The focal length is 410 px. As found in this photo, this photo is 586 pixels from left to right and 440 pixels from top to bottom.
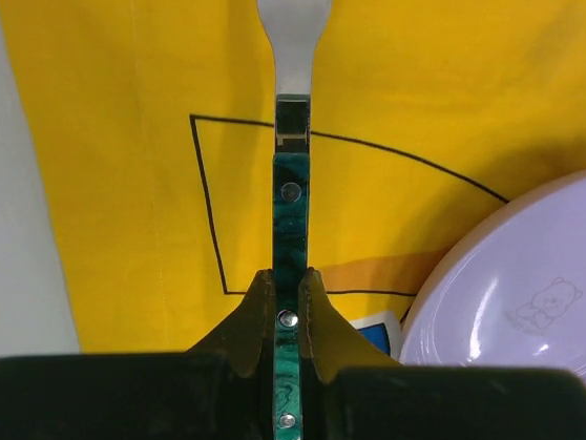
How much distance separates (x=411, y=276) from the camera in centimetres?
21.4

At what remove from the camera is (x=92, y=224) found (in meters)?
0.172

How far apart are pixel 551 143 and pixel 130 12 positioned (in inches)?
7.24

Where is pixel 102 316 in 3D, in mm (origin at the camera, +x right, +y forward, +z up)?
(-92, 195, -47)

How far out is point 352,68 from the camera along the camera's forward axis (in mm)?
159

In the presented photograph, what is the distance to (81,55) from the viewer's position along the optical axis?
141 millimetres

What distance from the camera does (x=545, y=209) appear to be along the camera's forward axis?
0.644 ft

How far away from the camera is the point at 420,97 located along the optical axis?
0.168 m

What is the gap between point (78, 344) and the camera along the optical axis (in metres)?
0.203

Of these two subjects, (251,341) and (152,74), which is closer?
(251,341)

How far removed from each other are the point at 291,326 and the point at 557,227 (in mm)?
176

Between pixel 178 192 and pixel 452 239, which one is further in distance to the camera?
pixel 452 239

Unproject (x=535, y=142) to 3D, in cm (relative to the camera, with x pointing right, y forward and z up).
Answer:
(11.0, 18.7, 3.5)

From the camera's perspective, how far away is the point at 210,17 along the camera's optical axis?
14.2 centimetres

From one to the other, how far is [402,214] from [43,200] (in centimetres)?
15.7

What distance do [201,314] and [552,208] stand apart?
0.586 feet

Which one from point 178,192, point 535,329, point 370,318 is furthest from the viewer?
point 535,329

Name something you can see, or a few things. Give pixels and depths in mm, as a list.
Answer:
- green-handled fork [291,185]: 128 mm
